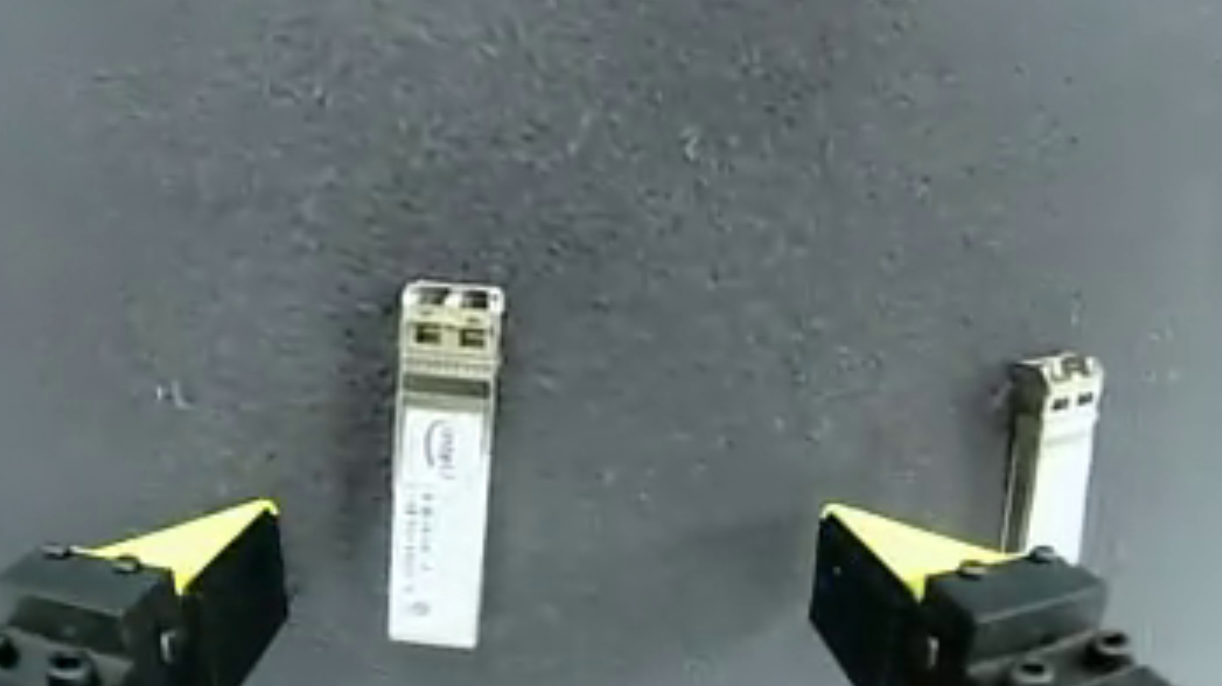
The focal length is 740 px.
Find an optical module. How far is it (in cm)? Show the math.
Position in the image: (446, 460)
Opposite edges: (394, 461), (492, 468)
Size in the image = √((492 − 394)² + (468 − 461)²) = 98 px
Real size ≈ 1.4 cm
Depth = focal length × real size ÷ size in the image = 740 × 1.4 ÷ 98 = 10.6 cm
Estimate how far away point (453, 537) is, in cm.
9.9
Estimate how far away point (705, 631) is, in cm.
10.3
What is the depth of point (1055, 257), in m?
0.108
